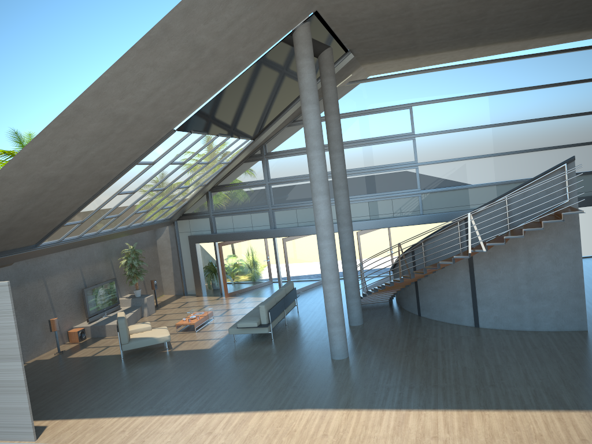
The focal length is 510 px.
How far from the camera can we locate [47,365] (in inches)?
507

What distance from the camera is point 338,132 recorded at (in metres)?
12.6

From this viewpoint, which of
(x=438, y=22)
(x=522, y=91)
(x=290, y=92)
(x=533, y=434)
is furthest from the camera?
(x=522, y=91)

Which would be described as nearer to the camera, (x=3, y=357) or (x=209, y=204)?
(x=3, y=357)

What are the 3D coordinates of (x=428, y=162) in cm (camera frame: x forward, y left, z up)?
(1602, -415, 185)

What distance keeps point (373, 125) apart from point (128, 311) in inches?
384

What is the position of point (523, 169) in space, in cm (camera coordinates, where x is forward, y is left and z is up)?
(1577, -700, 161)

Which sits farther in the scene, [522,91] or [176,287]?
[176,287]

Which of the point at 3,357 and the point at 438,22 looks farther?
the point at 438,22

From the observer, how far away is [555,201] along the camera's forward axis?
10.6m

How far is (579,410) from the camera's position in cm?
750

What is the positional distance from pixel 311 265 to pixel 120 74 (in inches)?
450

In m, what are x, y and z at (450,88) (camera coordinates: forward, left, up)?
(15.78, -4.76, 4.10)

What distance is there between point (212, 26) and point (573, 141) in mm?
12213

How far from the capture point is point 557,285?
1074 cm

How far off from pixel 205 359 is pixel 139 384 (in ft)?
5.25

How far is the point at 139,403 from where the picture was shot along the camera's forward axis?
976cm

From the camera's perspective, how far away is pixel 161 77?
8.69 metres

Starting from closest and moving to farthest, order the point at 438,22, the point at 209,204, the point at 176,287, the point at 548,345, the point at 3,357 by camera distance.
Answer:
the point at 3,357
the point at 548,345
the point at 438,22
the point at 209,204
the point at 176,287

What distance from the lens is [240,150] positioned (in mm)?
16078

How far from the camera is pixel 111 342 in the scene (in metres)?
14.2

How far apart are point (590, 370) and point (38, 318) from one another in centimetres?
1303

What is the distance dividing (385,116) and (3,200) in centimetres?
1107
